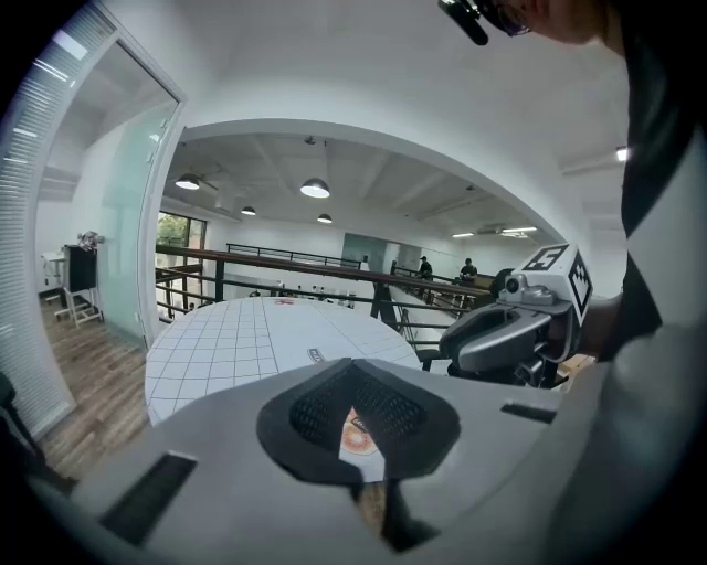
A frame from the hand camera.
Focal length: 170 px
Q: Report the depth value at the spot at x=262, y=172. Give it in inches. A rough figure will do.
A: Approximately 160 inches.
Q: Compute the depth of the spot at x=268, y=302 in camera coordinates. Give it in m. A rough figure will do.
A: About 0.91 metres from the camera.
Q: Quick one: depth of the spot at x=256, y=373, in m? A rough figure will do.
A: The depth is 0.38 metres.
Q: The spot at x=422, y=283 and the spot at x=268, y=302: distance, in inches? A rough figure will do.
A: About 47 inches.
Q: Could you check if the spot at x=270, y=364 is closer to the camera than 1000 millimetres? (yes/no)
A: Yes
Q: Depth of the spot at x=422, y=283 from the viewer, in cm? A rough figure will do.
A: It's about 139 centimetres away.
